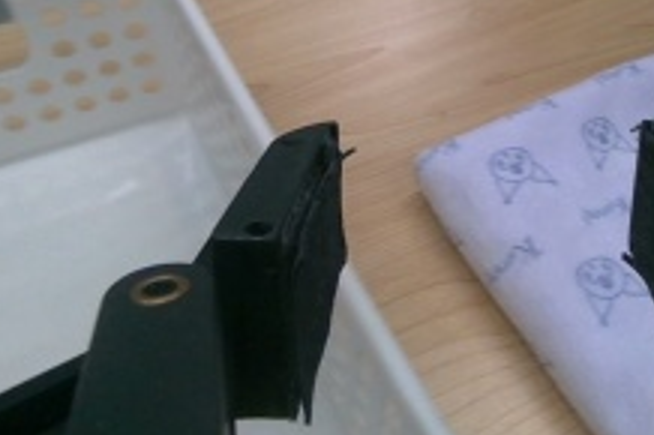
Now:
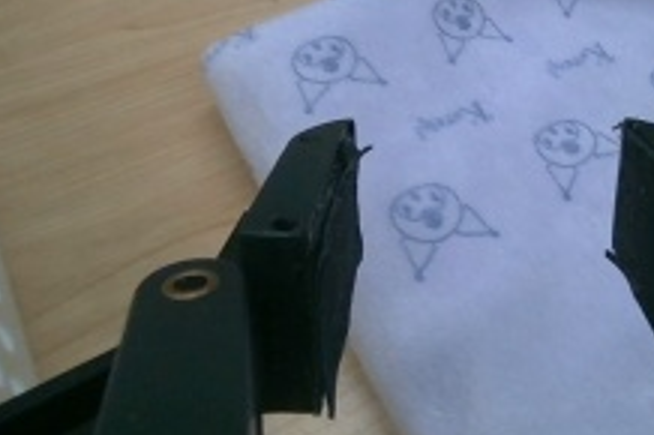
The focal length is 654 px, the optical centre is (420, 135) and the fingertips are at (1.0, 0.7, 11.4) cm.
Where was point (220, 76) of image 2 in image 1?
[434, 174]
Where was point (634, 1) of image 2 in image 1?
out of view
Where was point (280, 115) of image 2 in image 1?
[485, 204]
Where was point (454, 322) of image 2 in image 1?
[637, 354]
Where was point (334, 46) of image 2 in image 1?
[518, 155]
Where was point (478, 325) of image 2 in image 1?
out of view
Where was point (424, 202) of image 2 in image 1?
[599, 270]
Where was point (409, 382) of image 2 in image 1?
[605, 395]
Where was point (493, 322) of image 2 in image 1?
out of view
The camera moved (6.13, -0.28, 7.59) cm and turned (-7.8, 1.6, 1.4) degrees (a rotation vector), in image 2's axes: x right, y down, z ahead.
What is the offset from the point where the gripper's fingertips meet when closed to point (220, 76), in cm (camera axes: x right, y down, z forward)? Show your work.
Same point in image 1: (434, 174)
Lens distortion: small
Without the rotation = (434, 174) rotated by (7.8, -1.6, -1.4) degrees = (416, 85)
Shift in x = 416 − 220 = 196 px
Pixels from centre = 416 − 420 = -4 px
Depth = (focal length × move right − pixels from centre × move ahead) / shift = (654 × 6.13 − (-4) × 7.59) / 196 = (4009.02 − (-30.36)) / 196 = 4039.38 / 196 = 20.6 cm
Right of the camera = (x − centre x) × depth / focal length = (220 − 420) × 20.6 / 654 = -6.3 cm
Down from the camera = (y − centre y) × depth / focal length = (76 − 135) × 20.6 / 654 = -1.9 cm
Offset = (right, down, depth) − fingertips = (-6.3, -1.9, 20.6) − (1.0, 0.7, 11.4) = (-7.3, -2.6, 9.2) cm
Is that point where the fingertips would close? no
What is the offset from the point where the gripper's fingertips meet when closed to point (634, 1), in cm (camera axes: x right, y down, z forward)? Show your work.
Same point in image 1: out of view, so can't triangulate
Estimated depth ≈ 24.4 cm
Right of the camera = (x − centre x) × depth / focal length = (634 − 420) × 24.4 / 654 = 8.0 cm
Down from the camera = (y − centre y) × depth / focal length = (1 − 135) × 24.4 / 654 = -5.0 cm
Offset = (right, down, depth) − fingertips = (8.0, -5.0, 24.4) − (1.0, 0.7, 11.4) = (7.0, -5.7, 13.0) cm
Is that point where the fingertips would close? no
